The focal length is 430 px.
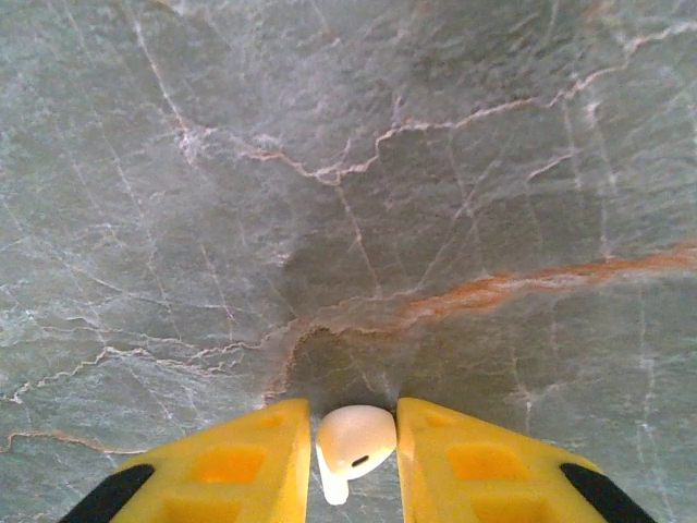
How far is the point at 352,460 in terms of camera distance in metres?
0.09

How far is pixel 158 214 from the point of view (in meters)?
0.08

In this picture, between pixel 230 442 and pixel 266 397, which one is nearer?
pixel 230 442

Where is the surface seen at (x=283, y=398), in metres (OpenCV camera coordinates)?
(-0.016, 0.033, 0.099)

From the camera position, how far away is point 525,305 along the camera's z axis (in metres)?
0.07

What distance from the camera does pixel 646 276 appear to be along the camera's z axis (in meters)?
0.07

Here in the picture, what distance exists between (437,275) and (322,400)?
42 millimetres

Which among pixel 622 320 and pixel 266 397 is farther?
pixel 266 397

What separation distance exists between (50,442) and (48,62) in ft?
0.39

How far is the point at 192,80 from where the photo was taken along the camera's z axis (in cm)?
6.9

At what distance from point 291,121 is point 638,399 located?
79 mm

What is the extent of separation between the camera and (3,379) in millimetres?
123

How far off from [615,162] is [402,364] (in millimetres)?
51

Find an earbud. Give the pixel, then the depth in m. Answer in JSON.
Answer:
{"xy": [356, 429], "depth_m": 0.089}

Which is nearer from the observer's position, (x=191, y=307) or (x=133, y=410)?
(x=191, y=307)

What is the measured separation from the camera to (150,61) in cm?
7.0

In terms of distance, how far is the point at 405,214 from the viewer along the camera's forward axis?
0.07m

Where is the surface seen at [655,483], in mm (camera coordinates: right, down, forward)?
(60, 45, 84)
